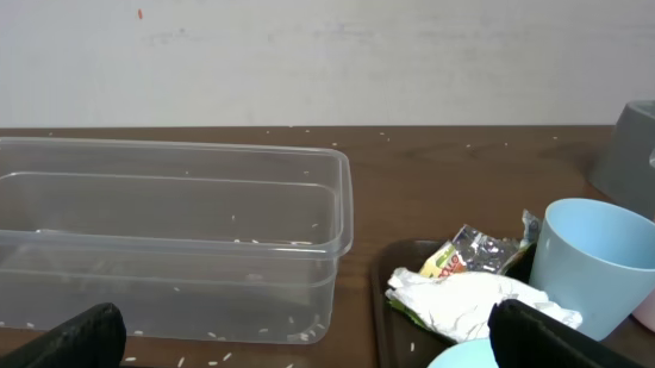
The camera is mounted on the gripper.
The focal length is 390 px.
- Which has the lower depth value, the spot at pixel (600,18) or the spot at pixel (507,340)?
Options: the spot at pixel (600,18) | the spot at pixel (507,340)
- the spot at pixel (507,340)
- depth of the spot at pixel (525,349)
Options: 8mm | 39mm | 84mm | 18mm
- 84mm
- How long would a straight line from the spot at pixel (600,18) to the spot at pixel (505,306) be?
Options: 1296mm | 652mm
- 652mm
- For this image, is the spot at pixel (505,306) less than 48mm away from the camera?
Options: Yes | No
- No
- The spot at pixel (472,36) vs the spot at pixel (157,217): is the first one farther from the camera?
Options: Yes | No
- Yes
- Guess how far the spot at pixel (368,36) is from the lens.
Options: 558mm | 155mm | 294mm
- 558mm
